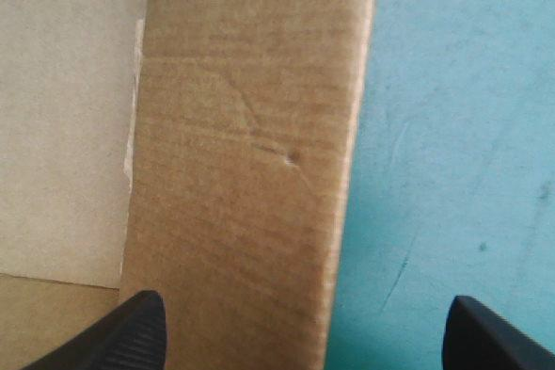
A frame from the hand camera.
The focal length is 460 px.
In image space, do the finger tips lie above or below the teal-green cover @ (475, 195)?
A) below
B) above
A
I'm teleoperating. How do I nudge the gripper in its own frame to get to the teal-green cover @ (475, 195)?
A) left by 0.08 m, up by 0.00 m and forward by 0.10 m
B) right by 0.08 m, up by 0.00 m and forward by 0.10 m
B
